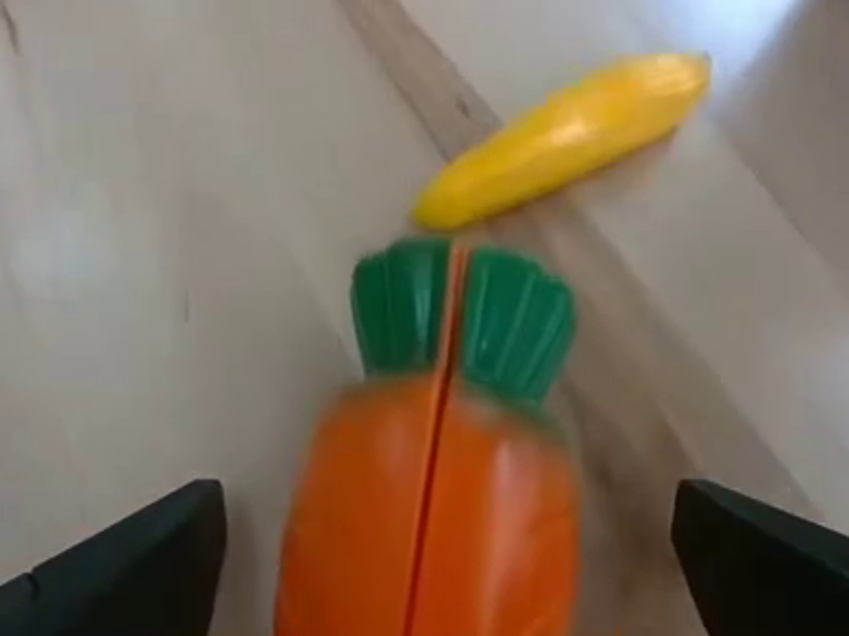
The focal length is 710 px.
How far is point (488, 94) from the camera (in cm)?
14.4
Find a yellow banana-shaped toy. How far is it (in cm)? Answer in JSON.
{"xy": [628, 105], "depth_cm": 13.1}
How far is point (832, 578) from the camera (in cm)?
7.5
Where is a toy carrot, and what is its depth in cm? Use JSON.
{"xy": [429, 552], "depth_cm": 7.7}
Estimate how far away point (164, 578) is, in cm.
8.3
